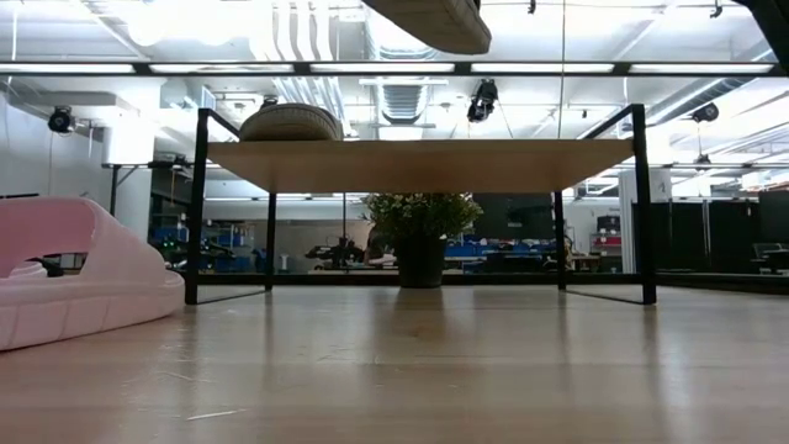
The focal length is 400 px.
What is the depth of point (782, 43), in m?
0.412
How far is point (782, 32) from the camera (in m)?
0.407
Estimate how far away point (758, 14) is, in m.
0.427
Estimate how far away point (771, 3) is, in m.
0.406
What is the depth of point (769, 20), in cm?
41.6
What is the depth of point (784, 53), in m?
0.414
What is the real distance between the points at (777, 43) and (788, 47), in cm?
1.5
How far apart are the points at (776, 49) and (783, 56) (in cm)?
1.1
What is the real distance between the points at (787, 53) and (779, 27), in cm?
2.7
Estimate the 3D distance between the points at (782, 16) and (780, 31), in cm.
1.5
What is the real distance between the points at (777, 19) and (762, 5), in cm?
2.4
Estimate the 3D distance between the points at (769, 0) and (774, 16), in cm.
1.7
